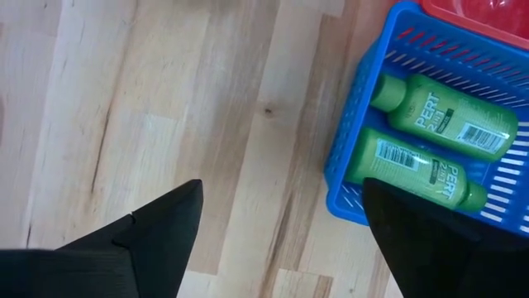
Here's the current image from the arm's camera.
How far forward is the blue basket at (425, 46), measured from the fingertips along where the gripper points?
7.0 centimetres.
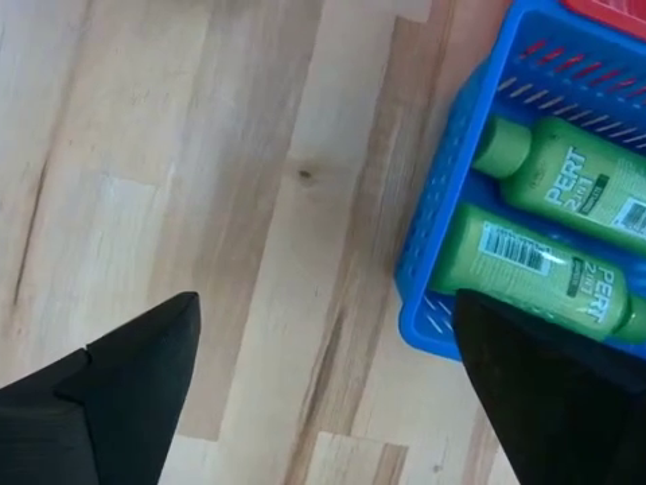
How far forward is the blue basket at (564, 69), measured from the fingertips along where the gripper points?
6.8 centimetres.
